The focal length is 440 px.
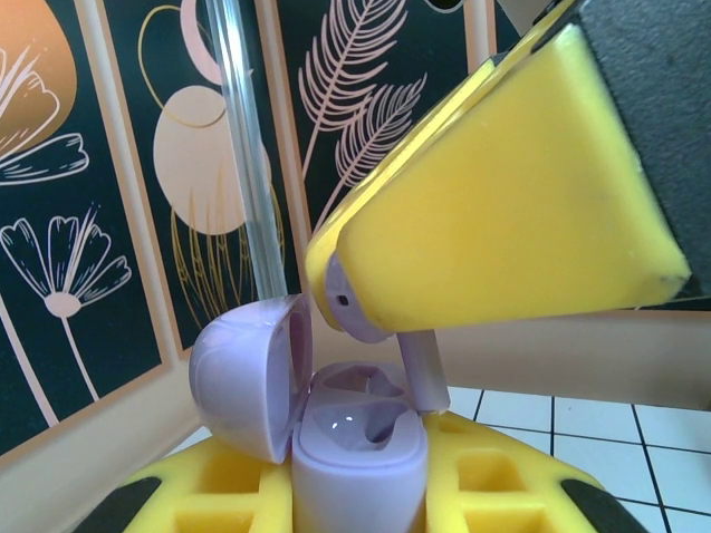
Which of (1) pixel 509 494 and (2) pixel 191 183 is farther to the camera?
(2) pixel 191 183

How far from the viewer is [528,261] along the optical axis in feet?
0.167

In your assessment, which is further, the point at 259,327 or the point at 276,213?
the point at 276,213

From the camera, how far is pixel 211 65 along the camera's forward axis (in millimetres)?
768

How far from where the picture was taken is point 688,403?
2.104 feet

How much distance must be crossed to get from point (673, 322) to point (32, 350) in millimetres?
833

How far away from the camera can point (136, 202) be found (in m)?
0.627

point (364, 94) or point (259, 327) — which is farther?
point (364, 94)

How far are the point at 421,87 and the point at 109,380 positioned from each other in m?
0.618

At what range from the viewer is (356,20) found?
2.293 ft

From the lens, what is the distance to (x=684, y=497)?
1.448ft

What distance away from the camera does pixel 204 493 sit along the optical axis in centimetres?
6.5

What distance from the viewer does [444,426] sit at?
0.079 meters

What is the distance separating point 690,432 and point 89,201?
80.4 centimetres

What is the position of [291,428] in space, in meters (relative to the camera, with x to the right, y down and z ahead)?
(-0.010, 0.026, 0.071)

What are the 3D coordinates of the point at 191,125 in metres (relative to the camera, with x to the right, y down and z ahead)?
(-0.270, -0.232, 0.722)

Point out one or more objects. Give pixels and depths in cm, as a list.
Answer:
- lilac charging case (356, 445): 7.0 cm
- lilac earbud (358, 319): 6.6 cm

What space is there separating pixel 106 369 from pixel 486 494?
632 mm
